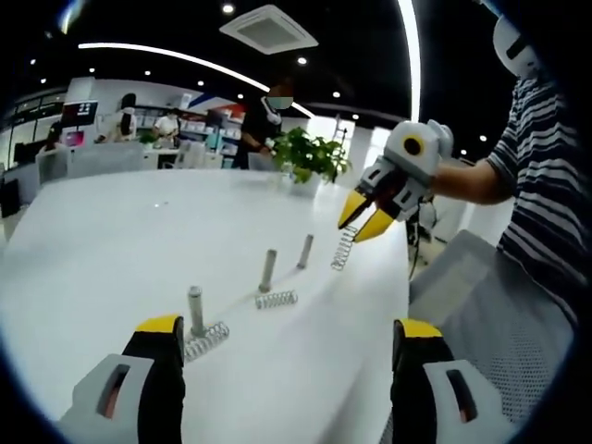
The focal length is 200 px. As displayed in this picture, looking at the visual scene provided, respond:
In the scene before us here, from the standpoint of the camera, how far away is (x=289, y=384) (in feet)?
0.431

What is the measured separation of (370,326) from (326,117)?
5475mm

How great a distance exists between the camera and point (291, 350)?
0.554 ft

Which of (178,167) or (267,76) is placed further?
(267,76)

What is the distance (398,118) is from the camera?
348.5 centimetres

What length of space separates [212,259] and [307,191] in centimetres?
68.7

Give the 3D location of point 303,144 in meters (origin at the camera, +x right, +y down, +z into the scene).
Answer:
(0.049, -0.393, 0.850)

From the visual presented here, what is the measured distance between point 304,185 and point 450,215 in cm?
407.8

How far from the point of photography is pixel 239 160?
1.536 metres

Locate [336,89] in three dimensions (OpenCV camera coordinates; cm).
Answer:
(93.9, -305.9, 340.6)

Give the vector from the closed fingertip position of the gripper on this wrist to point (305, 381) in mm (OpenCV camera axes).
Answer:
(8, 77, 21)

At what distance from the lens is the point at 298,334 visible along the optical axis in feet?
0.627

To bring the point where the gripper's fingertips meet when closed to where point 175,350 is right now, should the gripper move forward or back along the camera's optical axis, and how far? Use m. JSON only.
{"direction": "back", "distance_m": 0.049}

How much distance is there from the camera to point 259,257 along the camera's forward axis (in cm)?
32.3

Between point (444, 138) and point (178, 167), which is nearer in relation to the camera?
point (444, 138)

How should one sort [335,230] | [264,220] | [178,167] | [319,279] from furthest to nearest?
[178,167]
[335,230]
[264,220]
[319,279]

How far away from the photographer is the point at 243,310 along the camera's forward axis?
0.206 metres

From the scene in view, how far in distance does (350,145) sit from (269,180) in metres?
4.057

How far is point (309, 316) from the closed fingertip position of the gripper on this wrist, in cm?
11.6

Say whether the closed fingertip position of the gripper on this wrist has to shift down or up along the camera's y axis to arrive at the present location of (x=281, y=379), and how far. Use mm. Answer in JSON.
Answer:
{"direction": "down", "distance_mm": 73}

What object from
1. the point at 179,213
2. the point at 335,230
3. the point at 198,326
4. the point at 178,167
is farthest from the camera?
the point at 178,167

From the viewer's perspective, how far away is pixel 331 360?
16.4 centimetres

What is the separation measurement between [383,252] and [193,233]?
454mm

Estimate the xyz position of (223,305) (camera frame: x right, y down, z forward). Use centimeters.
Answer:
(-8.0, 8.7, 20.3)

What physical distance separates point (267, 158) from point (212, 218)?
1143 millimetres

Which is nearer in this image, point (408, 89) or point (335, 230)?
point (335, 230)

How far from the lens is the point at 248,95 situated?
14.204 feet
